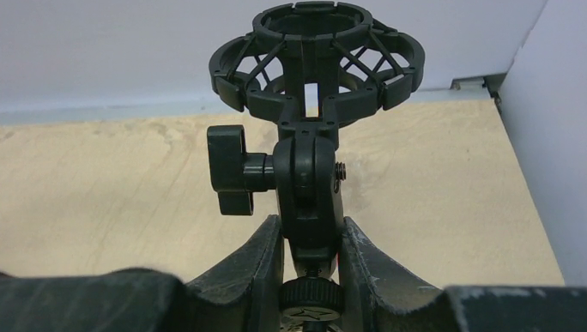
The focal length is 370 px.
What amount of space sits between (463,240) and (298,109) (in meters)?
0.244

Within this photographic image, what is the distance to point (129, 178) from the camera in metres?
0.380

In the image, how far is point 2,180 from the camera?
1.303 feet

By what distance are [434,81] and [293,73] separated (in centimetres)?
32.4

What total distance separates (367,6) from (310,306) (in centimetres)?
30.6

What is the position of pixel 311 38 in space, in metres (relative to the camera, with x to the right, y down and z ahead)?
(0.007, -0.050, 0.145)

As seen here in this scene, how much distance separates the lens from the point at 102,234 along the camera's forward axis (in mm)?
348

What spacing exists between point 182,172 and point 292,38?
26.2cm

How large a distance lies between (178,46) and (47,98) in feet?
0.625

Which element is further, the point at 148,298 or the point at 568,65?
the point at 568,65

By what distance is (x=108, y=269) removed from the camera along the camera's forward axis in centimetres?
32.8

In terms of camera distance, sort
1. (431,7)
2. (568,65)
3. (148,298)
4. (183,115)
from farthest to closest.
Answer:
1. (183,115)
2. (431,7)
3. (568,65)
4. (148,298)

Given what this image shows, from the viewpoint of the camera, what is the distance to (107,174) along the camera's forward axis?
0.386 m

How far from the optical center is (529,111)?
0.364 metres

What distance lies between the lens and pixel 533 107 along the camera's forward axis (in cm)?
35.7

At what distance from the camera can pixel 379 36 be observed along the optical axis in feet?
0.538

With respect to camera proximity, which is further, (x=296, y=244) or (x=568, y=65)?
(x=568, y=65)

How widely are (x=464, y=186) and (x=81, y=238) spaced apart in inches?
13.87

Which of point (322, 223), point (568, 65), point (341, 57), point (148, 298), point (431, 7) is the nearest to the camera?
point (148, 298)

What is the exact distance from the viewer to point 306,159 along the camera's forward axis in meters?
0.100

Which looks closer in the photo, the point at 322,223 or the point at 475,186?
the point at 322,223

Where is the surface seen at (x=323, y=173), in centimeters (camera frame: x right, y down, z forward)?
(0.8, 0.2, 9.9)

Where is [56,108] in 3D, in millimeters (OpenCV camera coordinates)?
(-283, -69, 459)
